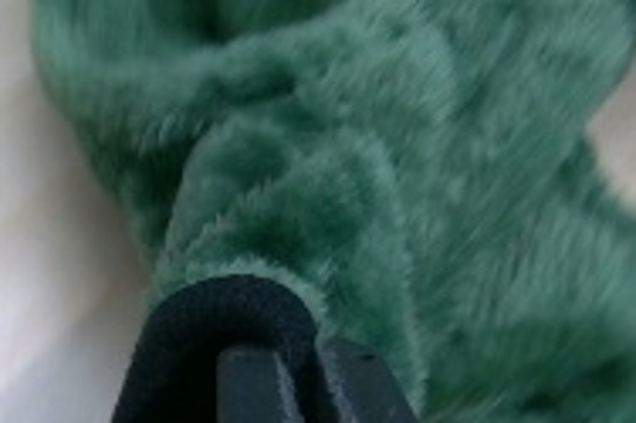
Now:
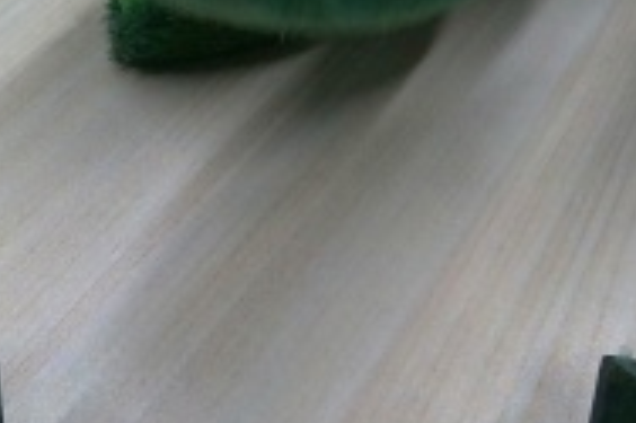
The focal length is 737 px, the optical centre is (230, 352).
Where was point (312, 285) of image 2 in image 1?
out of view
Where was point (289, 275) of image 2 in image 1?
out of view
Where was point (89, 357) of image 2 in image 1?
out of view
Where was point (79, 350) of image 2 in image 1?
out of view
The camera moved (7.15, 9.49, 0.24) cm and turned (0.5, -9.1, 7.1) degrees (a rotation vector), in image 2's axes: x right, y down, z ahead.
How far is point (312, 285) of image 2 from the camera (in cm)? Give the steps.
Match in image 1: out of view, so can't triangulate
Depth ≈ 12.0 cm
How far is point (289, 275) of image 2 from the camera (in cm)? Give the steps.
Match in image 1: out of view, so can't triangulate
Depth ≈ 12.1 cm
